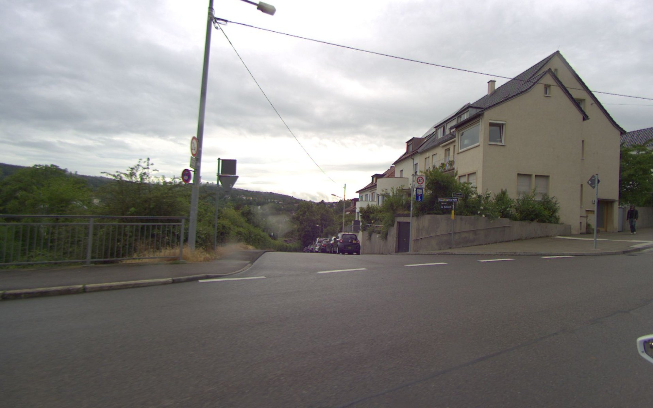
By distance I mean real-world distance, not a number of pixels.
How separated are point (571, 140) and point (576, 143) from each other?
336 centimetres

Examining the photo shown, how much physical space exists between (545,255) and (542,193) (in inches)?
452

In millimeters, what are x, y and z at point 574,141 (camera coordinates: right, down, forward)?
(15216, -3859, 20717)

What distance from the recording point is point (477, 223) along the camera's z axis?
673 inches

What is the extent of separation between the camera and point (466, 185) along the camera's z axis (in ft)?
57.5

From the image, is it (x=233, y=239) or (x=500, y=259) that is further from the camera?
(x=233, y=239)

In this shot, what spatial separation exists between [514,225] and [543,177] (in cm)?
536

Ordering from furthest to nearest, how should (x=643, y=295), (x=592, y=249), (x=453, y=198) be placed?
(x=453, y=198) > (x=592, y=249) > (x=643, y=295)

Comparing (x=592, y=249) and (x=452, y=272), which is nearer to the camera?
(x=452, y=272)

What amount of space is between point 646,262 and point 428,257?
19.0 feet

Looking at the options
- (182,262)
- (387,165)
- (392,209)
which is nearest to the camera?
(182,262)

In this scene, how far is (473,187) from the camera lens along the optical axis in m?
17.8

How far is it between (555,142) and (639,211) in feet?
40.3

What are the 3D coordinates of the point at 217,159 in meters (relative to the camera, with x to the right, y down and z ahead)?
(-4.38, -1.76, 13.18)

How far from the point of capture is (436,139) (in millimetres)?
29190

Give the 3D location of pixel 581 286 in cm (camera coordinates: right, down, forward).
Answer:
(495, 151, 656)

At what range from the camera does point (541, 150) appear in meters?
20.6

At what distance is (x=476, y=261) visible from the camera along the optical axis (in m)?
9.96

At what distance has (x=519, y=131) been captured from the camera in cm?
2052

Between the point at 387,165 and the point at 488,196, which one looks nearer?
the point at 488,196

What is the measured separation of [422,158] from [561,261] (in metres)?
23.9

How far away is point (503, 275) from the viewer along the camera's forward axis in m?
7.65

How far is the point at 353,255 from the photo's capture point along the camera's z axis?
11901mm
